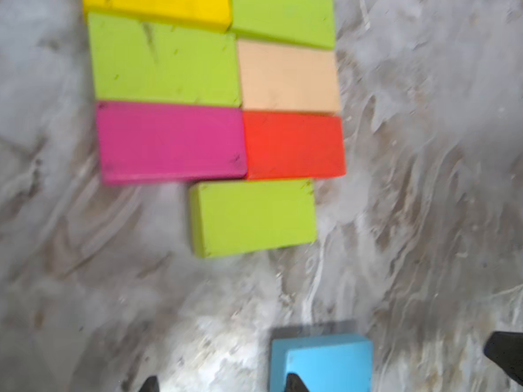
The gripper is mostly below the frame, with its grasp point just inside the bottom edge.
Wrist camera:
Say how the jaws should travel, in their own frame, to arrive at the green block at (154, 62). left by 2.7 cm; up by 8.7 cm; forward by 6.7 cm
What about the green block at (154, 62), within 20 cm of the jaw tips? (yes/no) yes
